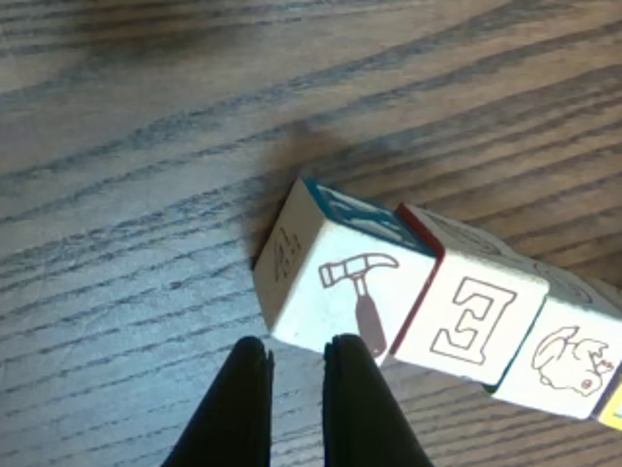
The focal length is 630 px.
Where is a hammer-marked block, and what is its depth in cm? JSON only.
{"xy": [345, 265], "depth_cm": 13.6}
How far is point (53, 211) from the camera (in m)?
0.15
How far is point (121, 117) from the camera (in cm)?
14.8
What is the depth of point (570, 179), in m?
0.18
